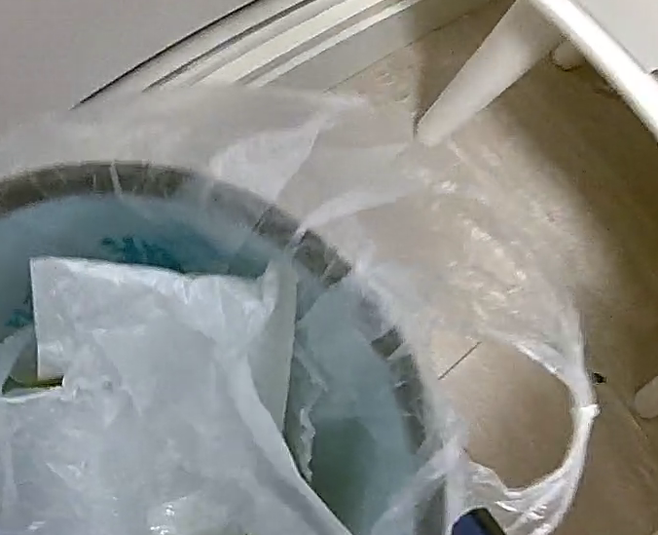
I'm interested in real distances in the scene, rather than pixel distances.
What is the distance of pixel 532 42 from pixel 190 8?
0.873 feet

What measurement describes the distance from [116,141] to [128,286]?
0.168 feet

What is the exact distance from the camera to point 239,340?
0.207 meters

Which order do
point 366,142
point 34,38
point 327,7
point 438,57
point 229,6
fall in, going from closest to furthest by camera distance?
point 366,142 → point 34,38 → point 229,6 → point 327,7 → point 438,57

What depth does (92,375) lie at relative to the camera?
0.664 ft

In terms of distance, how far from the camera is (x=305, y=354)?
0.705 feet

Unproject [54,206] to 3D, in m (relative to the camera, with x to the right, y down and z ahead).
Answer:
(-0.101, -0.026, 0.208)

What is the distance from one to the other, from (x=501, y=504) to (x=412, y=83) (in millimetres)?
485

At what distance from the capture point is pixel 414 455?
7.13 inches

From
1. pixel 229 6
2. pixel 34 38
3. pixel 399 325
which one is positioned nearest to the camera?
pixel 399 325

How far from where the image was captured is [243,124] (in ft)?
0.657

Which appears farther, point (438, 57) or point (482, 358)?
point (438, 57)

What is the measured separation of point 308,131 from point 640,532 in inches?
20.87

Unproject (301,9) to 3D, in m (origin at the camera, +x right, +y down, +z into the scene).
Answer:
(-0.017, -0.239, 0.519)

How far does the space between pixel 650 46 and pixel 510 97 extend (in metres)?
0.355

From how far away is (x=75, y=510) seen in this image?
0.197 metres

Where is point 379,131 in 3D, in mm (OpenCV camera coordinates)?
(19, -50, 214)

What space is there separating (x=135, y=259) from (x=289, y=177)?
3.05 inches

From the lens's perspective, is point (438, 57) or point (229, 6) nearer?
point (229, 6)

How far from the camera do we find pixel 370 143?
0.214 m

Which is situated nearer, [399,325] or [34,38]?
[399,325]

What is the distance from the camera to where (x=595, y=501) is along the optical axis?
50.6 cm

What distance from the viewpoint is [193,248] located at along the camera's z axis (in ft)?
0.730
